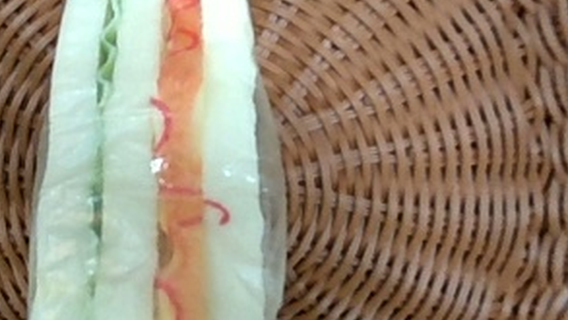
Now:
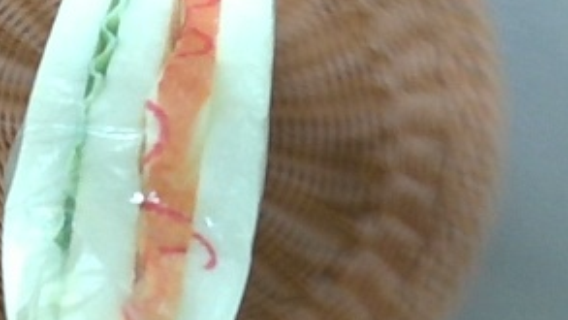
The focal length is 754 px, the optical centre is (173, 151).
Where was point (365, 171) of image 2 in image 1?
[502, 272]
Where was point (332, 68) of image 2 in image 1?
[478, 130]
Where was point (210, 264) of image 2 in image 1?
moved
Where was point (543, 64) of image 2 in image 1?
out of view
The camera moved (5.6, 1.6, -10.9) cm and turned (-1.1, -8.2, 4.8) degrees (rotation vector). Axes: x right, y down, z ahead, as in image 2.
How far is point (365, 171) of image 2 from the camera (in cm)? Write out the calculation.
In image 1: (502, 272)
Lens distortion: small
Without the rotation = (502, 272) rotated by (1.1, 8.2, -4.8) degrees = (648, 231)
Disparity in x = 648 - 365 = 283 px
Pixels from centre = 648 - 173 = 475 px
Depth = (focal length * move right - pixels from centre * move ahead) / disparity = (754 * 5.6 - 475 * (-10.9)) / 283 = (4222.4 - (-5177.5)) / 283 = 9399.9 / 283 = 33.2 cm
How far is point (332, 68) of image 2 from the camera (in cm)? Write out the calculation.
In image 1: (478, 130)
Lens distortion: small
Without the rotation = (478, 130) rotated by (1.1, 8.2, -4.8) degrees = (609, 81)
Disparity in x = 609 - 332 = 277 px
Pixels from centre = 609 - 173 = 436 px
Depth = (focal length * move right - pixels from centre * move ahead) / disparity = (754 * 5.6 - 436 * (-10.9)) / 277 = (4222.4 - (-4752.4)) / 277 = 8974.8 / 277 = 32.4 cm
